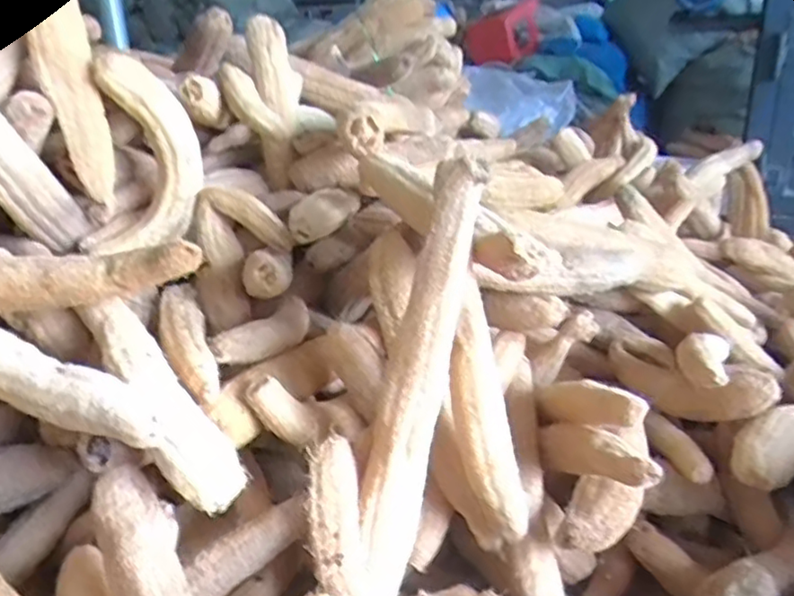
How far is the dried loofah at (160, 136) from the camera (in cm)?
98.1
